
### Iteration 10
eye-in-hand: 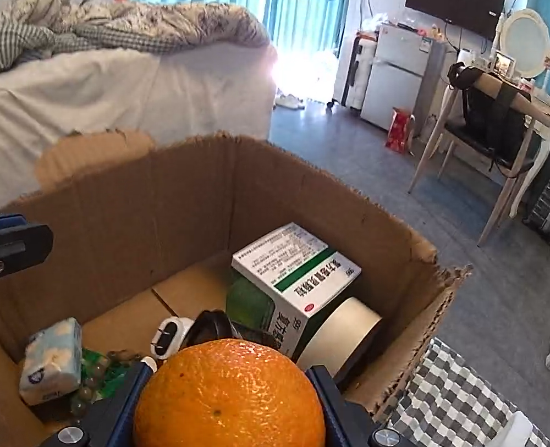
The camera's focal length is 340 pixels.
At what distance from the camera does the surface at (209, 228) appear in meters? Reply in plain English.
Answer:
The camera sees the surface at (209, 228) at a depth of 0.344 meters.
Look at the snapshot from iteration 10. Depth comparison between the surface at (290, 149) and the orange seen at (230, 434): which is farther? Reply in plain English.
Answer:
Out of the surface at (290, 149) and the orange seen at (230, 434), the one further from the camera is the surface at (290, 149).
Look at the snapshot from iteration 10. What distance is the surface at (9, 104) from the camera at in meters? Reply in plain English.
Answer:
The distance from the camera to the surface at (9, 104) is 0.682 meters.

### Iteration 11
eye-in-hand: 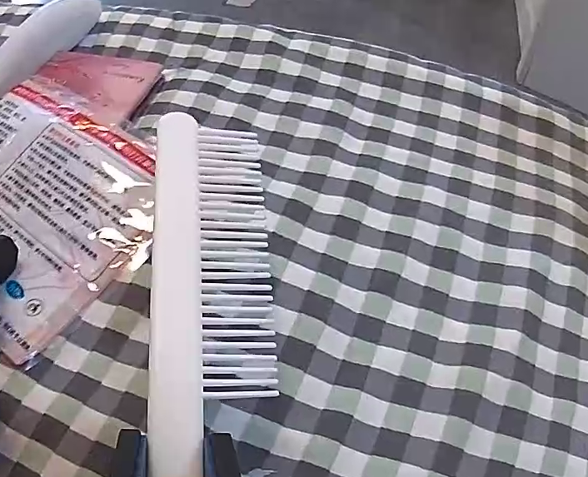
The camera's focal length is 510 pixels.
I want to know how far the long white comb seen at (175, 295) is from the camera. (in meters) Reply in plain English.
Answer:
Relative to the camera, the long white comb seen at (175, 295) sits at a depth of 0.130 meters.
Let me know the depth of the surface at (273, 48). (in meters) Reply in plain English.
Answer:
The range from the camera to the surface at (273, 48) is 0.252 meters.
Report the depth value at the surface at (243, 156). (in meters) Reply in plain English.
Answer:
The distance between the camera and the surface at (243, 156) comes out to 0.214 meters.
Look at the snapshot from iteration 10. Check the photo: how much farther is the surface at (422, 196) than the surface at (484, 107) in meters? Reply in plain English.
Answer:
The camera's distance to the surface at (422, 196) is greater than its distance to the surface at (484, 107) by 0.482 meters.
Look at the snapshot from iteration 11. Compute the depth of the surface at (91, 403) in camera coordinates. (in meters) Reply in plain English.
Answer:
The depth at the surface at (91, 403) is 0.148 meters.
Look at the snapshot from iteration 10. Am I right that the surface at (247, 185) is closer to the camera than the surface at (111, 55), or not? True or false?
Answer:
True
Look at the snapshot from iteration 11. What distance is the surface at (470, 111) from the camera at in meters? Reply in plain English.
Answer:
The depth at the surface at (470, 111) is 0.236 meters.
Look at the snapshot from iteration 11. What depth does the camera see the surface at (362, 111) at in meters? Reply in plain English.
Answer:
The photo places the surface at (362, 111) at a depth of 0.234 meters.
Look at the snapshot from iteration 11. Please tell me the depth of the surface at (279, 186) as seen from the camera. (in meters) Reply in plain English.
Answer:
The range from the camera to the surface at (279, 186) is 0.205 meters.
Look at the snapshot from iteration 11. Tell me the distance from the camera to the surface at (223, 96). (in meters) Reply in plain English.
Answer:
The z-distance from the camera to the surface at (223, 96) is 0.234 meters.
